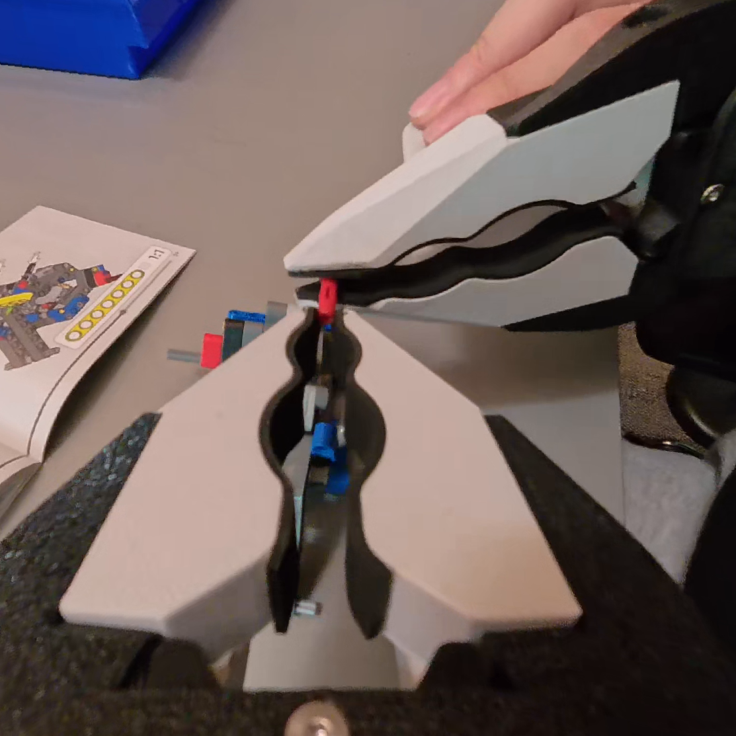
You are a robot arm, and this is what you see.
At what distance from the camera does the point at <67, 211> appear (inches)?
Looks like 11.5 in.
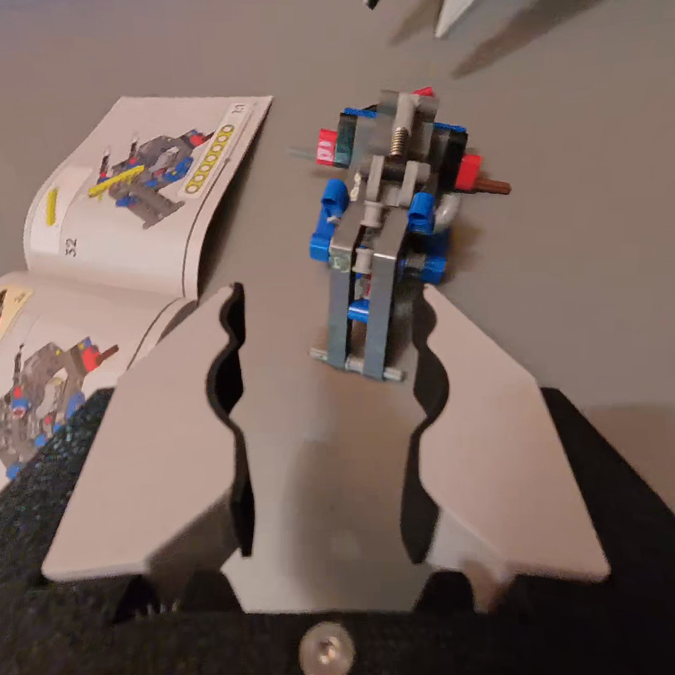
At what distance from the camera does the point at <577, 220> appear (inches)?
Looks like 7.8 in.
